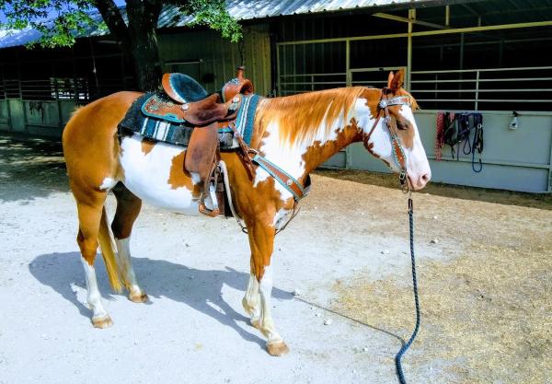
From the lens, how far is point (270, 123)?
274cm

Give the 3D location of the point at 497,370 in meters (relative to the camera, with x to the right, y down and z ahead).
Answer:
(1.21, 0.97, 2.57)

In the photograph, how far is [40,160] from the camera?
32.7 feet

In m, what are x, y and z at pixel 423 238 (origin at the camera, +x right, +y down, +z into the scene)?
(1.51, 0.48, 4.81)

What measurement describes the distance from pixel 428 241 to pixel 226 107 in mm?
2834

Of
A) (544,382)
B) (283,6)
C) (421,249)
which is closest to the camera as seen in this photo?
(544,382)

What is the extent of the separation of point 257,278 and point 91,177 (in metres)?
1.28

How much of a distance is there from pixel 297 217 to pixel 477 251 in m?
2.01

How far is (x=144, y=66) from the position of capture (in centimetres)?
723

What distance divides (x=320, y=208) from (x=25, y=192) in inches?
174

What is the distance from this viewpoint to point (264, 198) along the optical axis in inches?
106

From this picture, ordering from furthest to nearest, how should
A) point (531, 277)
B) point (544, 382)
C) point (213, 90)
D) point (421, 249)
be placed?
point (213, 90)
point (421, 249)
point (531, 277)
point (544, 382)

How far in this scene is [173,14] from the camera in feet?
33.1

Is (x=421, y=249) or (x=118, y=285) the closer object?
(x=118, y=285)

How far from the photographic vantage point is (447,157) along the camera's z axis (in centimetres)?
746

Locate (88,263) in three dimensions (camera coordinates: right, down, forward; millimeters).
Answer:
(-1274, 488, 3203)

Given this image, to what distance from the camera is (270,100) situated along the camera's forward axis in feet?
9.36

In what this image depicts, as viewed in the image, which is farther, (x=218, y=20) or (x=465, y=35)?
(x=465, y=35)

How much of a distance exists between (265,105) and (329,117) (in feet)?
1.36

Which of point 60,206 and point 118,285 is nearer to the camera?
point 118,285

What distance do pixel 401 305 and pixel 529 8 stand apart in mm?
8162

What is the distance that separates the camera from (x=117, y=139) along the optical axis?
9.77 feet

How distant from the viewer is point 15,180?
800cm
